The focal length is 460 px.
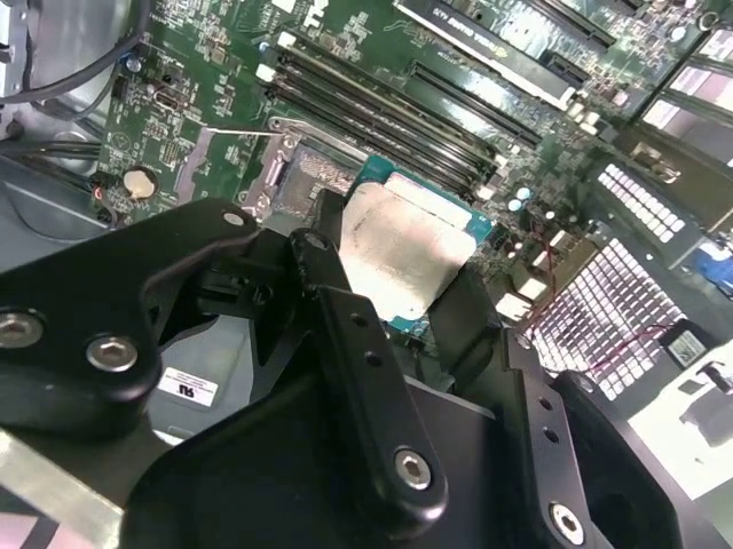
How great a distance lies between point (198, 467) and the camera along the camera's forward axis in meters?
0.06

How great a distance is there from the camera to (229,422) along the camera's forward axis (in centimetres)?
6.8

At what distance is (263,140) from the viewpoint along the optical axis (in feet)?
0.95

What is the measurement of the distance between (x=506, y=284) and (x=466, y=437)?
0.821 feet

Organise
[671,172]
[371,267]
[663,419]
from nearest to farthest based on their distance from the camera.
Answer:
[371,267]
[663,419]
[671,172]

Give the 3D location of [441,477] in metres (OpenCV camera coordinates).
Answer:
(0.011, 0.030, 0.065)

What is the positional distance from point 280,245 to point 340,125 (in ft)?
0.60

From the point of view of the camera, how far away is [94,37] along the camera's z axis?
27.1 cm

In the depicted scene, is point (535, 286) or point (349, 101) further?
point (535, 286)

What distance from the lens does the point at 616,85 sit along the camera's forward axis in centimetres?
26.4

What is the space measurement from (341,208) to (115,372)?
0.09 metres

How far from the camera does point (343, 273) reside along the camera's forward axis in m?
0.11

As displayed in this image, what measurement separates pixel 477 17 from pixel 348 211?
17.5 cm

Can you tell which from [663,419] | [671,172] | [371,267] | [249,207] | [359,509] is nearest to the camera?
[359,509]

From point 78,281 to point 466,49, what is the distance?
18.0cm

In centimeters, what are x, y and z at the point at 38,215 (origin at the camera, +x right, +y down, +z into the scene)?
(-21.5, -3.7, 29.5)

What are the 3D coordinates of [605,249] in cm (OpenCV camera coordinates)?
(14.8, -1.3, 27.8)

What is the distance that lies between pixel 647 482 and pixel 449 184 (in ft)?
0.76

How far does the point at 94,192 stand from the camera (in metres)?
0.29

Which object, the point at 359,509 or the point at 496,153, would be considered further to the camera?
the point at 496,153

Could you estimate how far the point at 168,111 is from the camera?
28.1cm

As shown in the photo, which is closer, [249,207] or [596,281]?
[596,281]

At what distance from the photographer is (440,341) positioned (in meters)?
0.15
